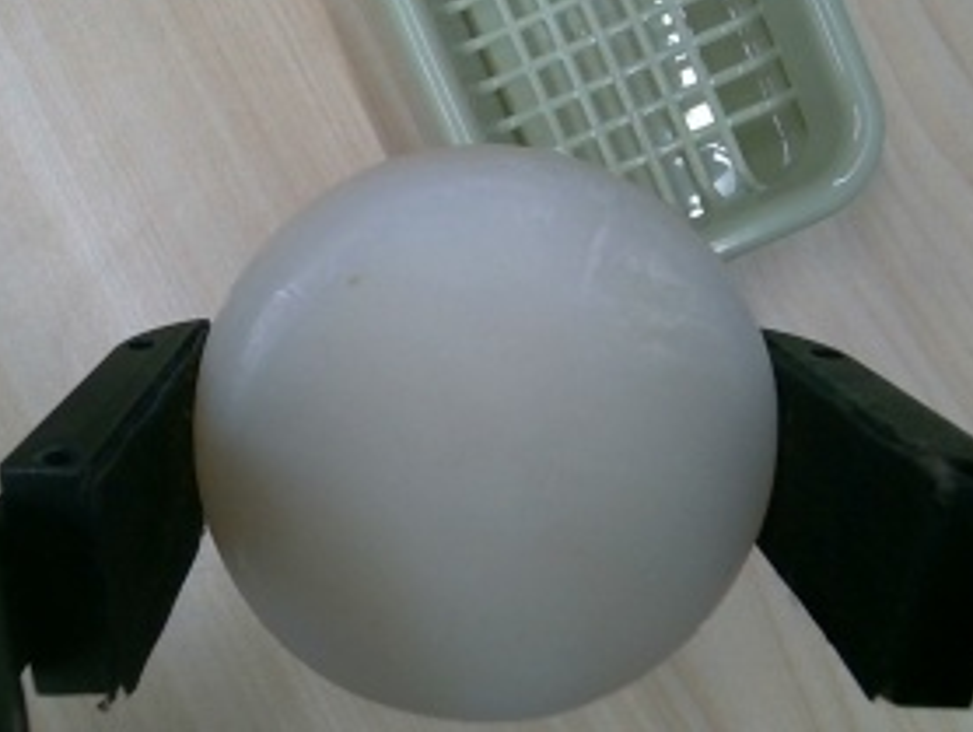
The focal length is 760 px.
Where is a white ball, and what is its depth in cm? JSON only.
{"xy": [488, 425], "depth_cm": 7.6}
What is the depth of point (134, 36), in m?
0.189
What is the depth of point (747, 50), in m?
0.173
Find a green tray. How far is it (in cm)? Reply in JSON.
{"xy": [631, 50], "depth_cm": 17.6}
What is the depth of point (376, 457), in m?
0.078
